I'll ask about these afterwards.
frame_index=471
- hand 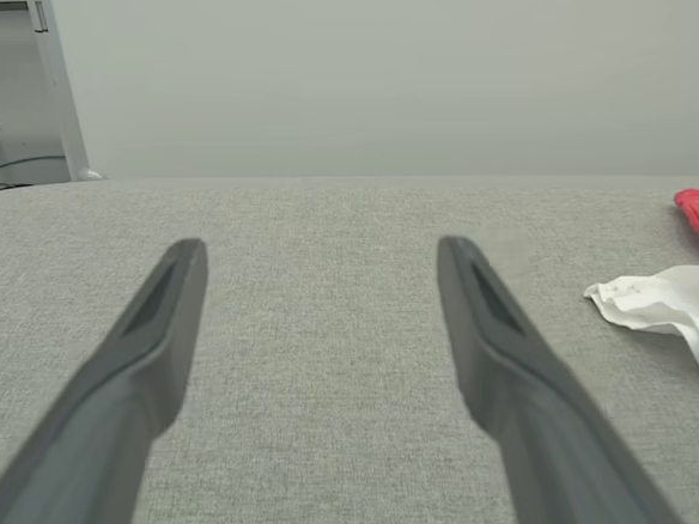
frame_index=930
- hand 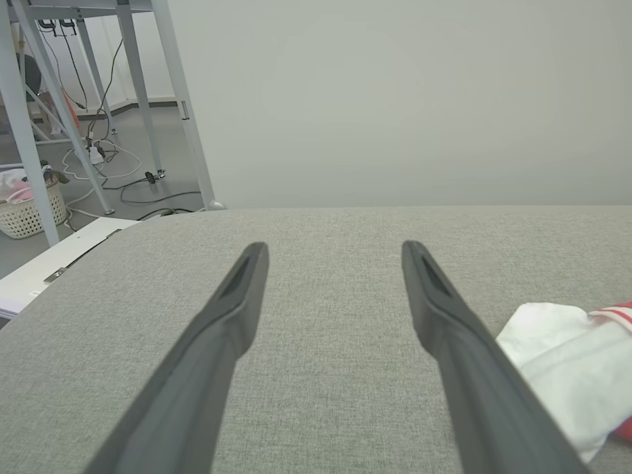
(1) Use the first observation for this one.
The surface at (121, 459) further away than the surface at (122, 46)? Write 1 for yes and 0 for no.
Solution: 0
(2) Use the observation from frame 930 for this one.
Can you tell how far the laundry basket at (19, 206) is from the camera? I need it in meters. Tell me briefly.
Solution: The laundry basket at (19, 206) sits 1.082 metres from the camera.
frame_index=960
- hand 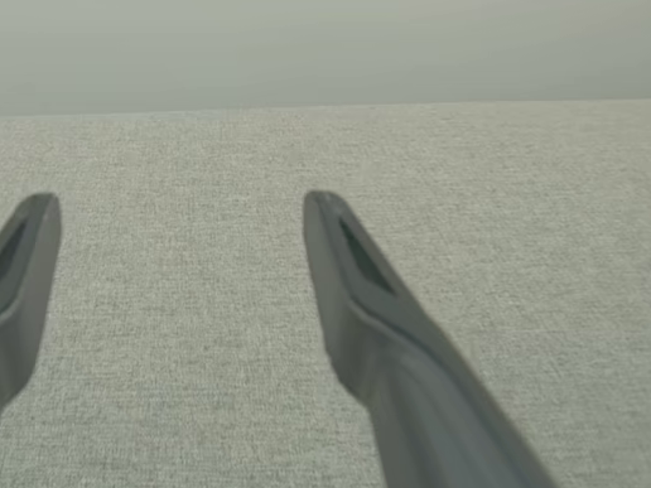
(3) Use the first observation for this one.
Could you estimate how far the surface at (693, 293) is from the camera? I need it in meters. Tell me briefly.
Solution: The depth of the surface at (693, 293) is 0.301 metres.
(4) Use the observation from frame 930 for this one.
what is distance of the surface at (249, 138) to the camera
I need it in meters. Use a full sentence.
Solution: The range from the camera to the surface at (249, 138) is 0.637 metres.
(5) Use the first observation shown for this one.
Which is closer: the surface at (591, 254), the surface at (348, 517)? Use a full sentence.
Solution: In the depth comparison of the surface at (591, 254) and the surface at (348, 517), the closer one is the surface at (348, 517).
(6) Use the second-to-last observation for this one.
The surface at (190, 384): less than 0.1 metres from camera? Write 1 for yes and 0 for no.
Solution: 1
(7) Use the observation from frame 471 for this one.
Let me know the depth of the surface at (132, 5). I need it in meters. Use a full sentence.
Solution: The camera's distance to the surface at (132, 5) comes out to 0.596 metres.
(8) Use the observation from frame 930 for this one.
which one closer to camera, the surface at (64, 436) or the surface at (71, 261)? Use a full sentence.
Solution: Of the surface at (64, 436) and the surface at (71, 261), the one in front from the camera's view is the surface at (64, 436).
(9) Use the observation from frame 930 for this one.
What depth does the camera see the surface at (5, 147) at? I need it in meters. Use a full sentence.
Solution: The camera's distance to the surface at (5, 147) comes out to 1.925 metres.
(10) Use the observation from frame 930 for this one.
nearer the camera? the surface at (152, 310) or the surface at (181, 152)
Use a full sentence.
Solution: Depth-wise, of the surface at (152, 310) and the surface at (181, 152), the nearer is the surface at (152, 310).
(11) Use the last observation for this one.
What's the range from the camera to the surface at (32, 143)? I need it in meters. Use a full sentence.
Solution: Looking through the camera, the surface at (32, 143) is about 0.353 metres away.
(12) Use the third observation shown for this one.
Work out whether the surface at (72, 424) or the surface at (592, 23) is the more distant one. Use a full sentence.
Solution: Of the surface at (72, 424) and the surface at (592, 23), the more remote from the camera is the surface at (592, 23).
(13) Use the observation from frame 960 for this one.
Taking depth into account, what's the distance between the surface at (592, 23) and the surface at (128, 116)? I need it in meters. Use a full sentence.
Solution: A string stretched from the surface at (592, 23) to the surface at (128, 116) would measure 0.476 metres.
